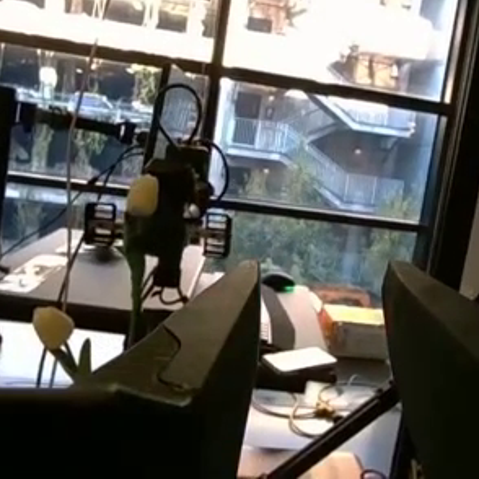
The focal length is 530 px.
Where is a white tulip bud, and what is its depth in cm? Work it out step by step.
Pixel: (54, 325)
Edges: (35, 309), (66, 341)
Span in the image = √((66 - 35)² + (341 - 309)²) = 45 px
True span ≈ 4.5 cm
Depth = focal length × true span / span in the image = 530 × 4.5 / 45 = 53.0 cm
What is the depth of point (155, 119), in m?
1.00
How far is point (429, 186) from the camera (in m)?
3.65
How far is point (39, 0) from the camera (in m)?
3.03
